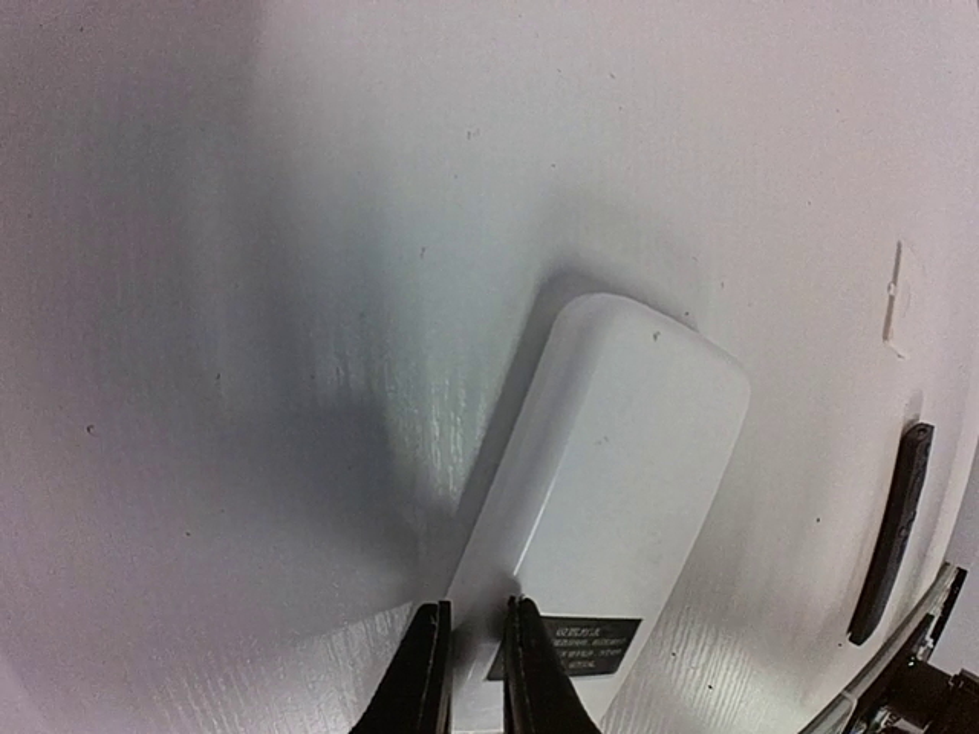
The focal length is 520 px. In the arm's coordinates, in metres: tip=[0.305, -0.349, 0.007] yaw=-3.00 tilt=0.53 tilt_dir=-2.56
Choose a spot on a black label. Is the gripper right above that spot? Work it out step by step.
Black label: pixel (592, 646)
Where the gripper would land: (473, 627)
Gap right in the image ≈ 0.026 m
Gap up in the image ≈ -0.013 m
Image right, in the arm's axes = (cos(yaw), sin(yaw)) = (cos(-3.00), sin(-3.00)) = (-0.990, -0.141)
Image up, in the arm's axes = (-sin(yaw), cos(yaw)) = (0.141, -0.990)
Move = gap right × image right + gap up × image up = 0.026 × (-0.990, -0.141) + (-0.013) × (0.141, -0.990) = (-0.028, 0.009) m
Target = tip + move = (0.305, -0.349) + (-0.028, 0.009) = (0.277, -0.340) m
Distance to move = √((-0.028)² + 0.009²) = 0.029 m
Lined up (within 0.02 m)? 0.029 ≥ 0.02, so no
